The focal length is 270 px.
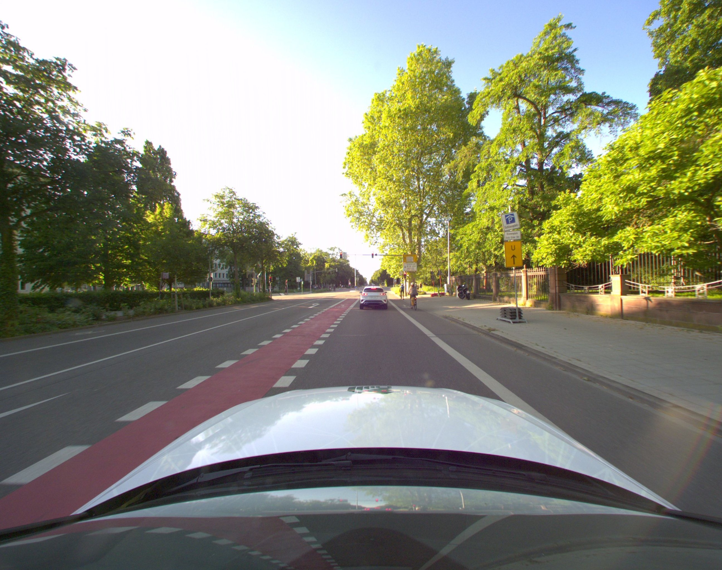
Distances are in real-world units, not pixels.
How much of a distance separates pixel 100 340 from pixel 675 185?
1645cm

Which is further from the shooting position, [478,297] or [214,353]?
[478,297]

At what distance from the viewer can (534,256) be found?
1113cm

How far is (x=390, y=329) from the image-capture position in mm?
9185

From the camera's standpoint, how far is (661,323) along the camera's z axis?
781 centimetres

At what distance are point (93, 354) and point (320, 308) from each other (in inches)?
489

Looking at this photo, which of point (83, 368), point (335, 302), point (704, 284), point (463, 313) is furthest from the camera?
point (335, 302)

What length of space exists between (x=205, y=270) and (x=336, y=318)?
19.8 meters

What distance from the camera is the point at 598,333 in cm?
700

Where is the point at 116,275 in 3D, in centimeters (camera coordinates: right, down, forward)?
(-1979, -62, 2142)

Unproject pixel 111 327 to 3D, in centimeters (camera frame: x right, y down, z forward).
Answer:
(-1147, 195, 1217)

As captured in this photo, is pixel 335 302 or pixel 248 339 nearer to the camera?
pixel 248 339

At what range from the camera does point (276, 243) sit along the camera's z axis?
31.7m

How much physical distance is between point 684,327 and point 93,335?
18487 mm

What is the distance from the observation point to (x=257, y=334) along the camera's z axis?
29.0 ft

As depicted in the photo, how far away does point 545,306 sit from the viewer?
13044 mm

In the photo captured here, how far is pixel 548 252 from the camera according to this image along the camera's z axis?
10.2m

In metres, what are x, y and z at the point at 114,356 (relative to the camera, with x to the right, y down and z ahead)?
(-5.80, 1.68, 6.24)

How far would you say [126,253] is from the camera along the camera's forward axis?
22.2 metres

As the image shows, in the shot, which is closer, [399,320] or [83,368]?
[83,368]

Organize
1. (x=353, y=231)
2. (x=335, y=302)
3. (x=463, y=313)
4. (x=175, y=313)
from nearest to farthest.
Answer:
(x=463, y=313) < (x=175, y=313) < (x=335, y=302) < (x=353, y=231)

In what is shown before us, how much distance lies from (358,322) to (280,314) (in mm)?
5536

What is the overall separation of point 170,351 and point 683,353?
10.7 meters
